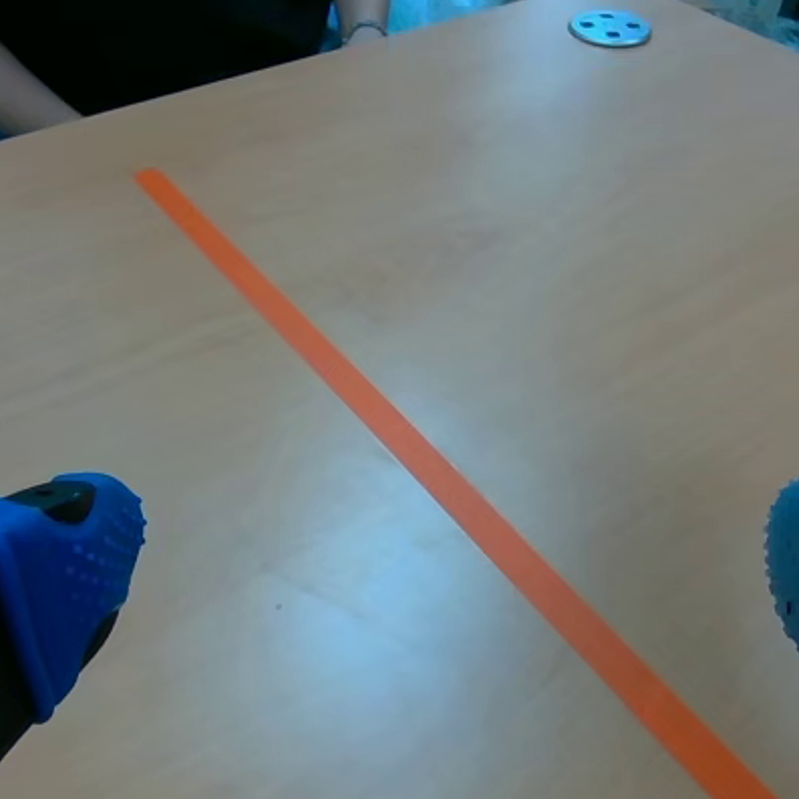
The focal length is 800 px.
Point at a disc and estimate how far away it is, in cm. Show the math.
Position in the image: (610, 29)
Opposite edges: (568, 29), (651, 29)
Span in the image = 651 - 568 = 83 px
Physical span ≈ 7.9 cm
Depth = focal length · physical span / span in the image = 800 · 7.9 / 83 = 76.1 cm
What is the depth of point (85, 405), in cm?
41.2
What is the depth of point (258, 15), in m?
0.843
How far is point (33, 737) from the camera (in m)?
0.302
